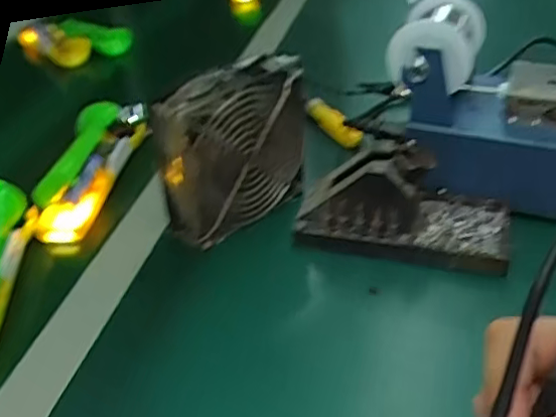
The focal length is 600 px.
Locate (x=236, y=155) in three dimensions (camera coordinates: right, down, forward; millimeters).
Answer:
(-31, -40, 448)

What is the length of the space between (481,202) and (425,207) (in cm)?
4.4

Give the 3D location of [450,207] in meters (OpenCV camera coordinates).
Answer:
(0.140, 0.000, 0.484)

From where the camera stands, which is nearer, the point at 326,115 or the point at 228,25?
the point at 326,115

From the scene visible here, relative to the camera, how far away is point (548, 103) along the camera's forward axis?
18.00 inches

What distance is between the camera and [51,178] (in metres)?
0.504

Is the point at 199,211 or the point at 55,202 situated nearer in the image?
the point at 199,211

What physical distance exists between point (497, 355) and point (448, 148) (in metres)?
0.282

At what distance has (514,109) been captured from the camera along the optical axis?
18.30 inches

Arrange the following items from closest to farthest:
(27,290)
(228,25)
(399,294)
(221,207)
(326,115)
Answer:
(399,294) < (221,207) < (27,290) < (326,115) < (228,25)

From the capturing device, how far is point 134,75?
4.278 feet

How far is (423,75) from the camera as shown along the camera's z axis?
0.446 metres

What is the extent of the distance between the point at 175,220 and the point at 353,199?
0.147 metres

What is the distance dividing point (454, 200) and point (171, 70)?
90.2 centimetres

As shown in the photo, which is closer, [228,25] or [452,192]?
[452,192]

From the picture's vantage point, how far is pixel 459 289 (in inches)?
16.96

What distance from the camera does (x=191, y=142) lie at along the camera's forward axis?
414mm

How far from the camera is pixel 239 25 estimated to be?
1.076m

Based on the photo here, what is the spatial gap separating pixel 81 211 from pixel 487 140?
1.114 feet

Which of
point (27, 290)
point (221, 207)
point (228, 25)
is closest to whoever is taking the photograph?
point (221, 207)

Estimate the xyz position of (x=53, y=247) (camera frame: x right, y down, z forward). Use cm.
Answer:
(-19.0, 3.3, 50.7)

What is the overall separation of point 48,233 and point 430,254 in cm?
31.2

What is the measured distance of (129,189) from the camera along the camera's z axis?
58.9cm
